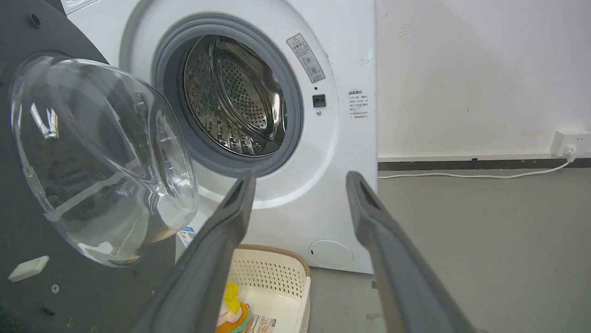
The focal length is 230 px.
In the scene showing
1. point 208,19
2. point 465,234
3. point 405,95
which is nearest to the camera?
point 208,19

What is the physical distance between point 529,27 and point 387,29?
16.33 inches

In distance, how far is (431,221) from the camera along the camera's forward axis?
72.8 cm

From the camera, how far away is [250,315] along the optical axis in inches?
21.33

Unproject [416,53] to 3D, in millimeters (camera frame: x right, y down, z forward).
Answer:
(416, -375, 756)

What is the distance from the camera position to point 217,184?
22.97 inches

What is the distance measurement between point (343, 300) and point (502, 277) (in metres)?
0.397

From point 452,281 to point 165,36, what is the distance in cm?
84.8

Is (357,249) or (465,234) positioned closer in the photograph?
(357,249)

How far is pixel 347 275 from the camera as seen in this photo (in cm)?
62.2

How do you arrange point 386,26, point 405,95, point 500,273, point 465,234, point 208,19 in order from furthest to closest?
point 405,95 → point 386,26 → point 465,234 → point 500,273 → point 208,19

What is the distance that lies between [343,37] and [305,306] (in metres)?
0.464

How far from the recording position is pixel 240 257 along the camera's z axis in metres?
0.589

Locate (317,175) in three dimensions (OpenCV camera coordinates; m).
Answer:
(0.049, 0.022, 0.473)

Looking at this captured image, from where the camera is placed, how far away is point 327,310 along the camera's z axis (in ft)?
1.812

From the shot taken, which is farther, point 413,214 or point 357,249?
point 413,214

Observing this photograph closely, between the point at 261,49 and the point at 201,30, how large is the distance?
0.386 feet

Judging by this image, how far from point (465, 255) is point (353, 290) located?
0.324m

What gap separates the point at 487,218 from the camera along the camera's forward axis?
0.686 m

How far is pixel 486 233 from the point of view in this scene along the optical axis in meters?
0.643

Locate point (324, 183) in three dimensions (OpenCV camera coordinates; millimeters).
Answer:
(63, 39, 468)

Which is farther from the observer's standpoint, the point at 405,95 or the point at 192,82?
the point at 405,95

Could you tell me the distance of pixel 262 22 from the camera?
1.197 feet
